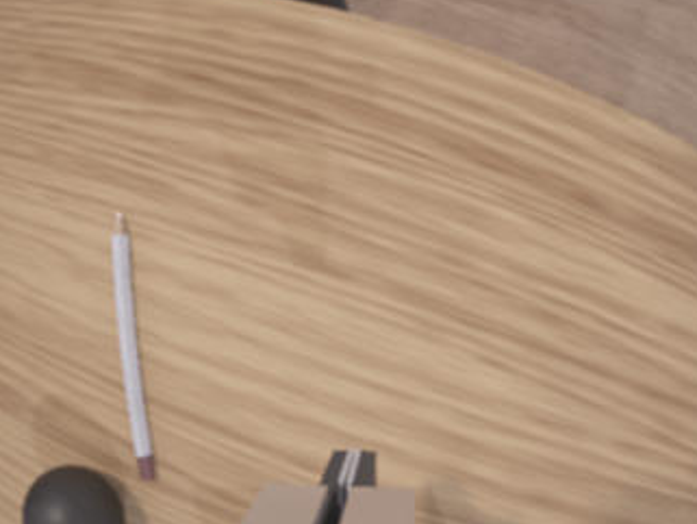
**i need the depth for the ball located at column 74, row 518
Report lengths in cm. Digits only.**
20.1

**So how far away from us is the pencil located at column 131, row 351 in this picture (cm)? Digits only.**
24.0

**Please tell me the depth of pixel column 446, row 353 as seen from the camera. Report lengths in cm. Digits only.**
22.7

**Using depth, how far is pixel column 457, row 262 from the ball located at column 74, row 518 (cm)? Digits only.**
21.0

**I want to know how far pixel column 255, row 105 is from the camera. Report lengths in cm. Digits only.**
24.0

